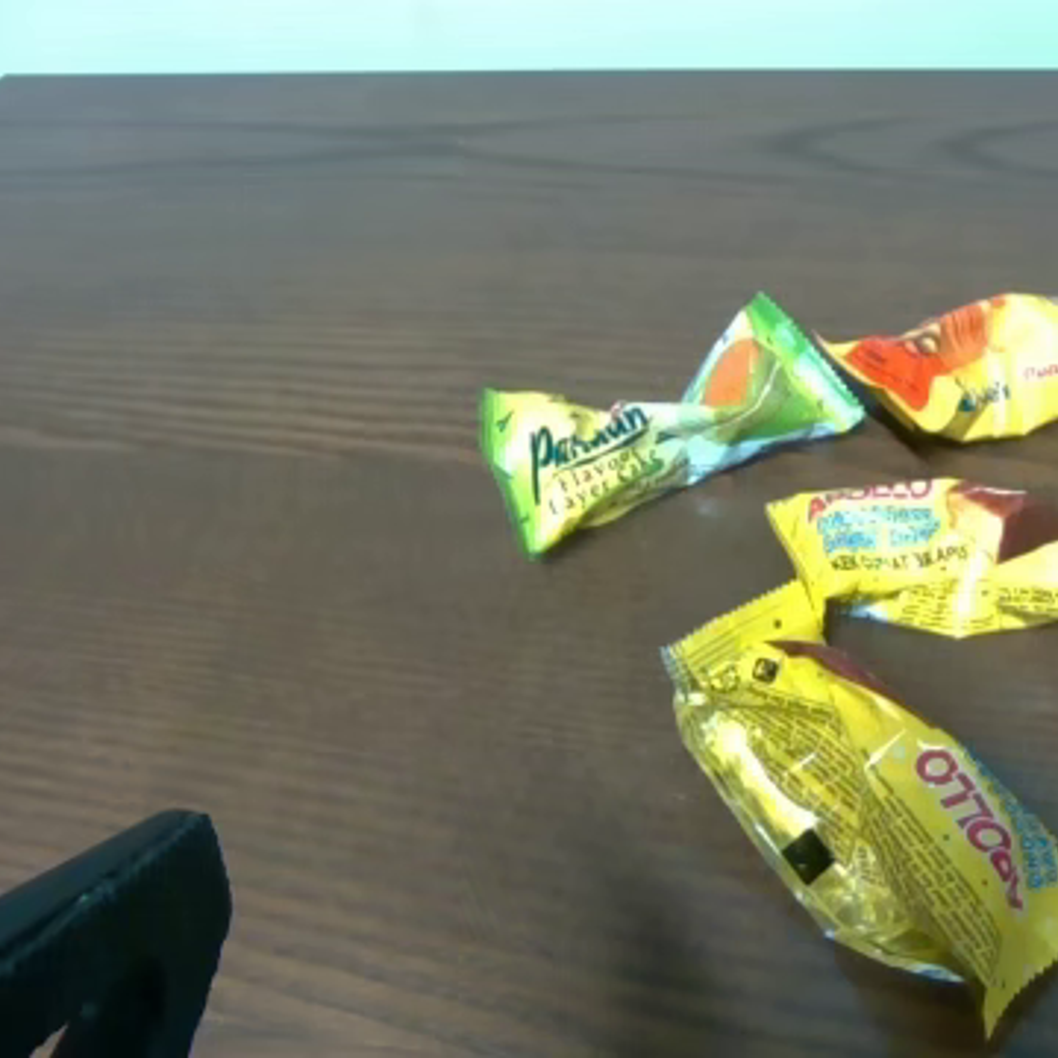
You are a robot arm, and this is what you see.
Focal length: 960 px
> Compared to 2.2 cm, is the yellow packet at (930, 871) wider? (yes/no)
yes
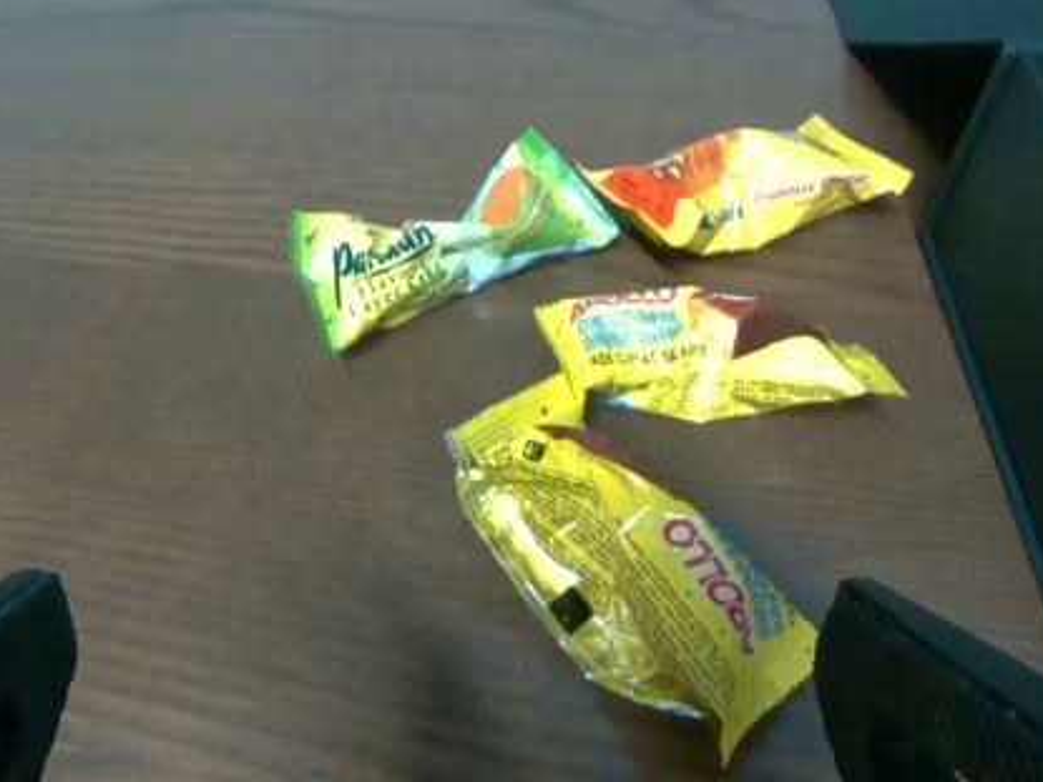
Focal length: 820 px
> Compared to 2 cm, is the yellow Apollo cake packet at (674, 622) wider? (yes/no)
yes
